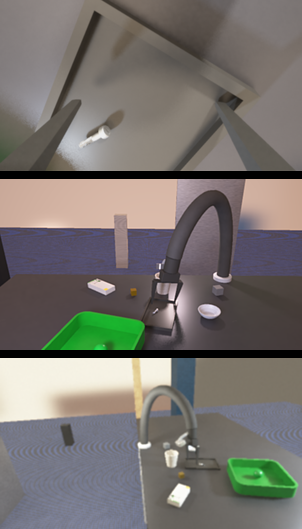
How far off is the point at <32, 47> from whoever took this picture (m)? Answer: ~0.148 meters
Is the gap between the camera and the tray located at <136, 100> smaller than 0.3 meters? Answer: yes
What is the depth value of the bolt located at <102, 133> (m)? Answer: ~0.153 meters
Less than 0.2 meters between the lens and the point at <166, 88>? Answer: yes
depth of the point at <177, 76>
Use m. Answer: ~0.136 meters
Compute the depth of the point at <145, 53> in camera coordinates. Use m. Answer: ~0.133 meters
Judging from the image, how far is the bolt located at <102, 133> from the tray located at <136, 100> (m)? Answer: ~0.037 meters
